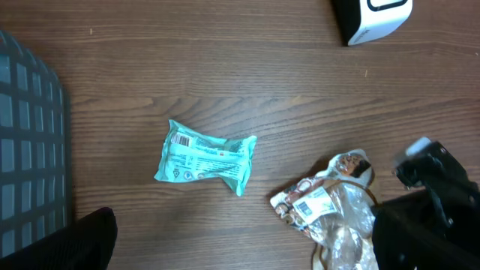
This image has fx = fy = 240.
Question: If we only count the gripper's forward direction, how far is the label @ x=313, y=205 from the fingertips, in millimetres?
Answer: Approximately 198 millimetres.

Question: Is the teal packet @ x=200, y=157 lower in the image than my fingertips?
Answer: No.

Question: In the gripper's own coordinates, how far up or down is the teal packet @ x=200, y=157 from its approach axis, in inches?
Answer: It's 3.8 inches down.

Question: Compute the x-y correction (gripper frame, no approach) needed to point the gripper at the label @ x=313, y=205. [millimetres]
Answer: It's 104 millimetres to the right and 171 millimetres down in the gripper's frame.

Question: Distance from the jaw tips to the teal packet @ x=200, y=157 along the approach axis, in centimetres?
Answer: Looks like 21.0 centimetres.

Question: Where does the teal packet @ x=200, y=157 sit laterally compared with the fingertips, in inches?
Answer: It comes to 2.1 inches to the left.

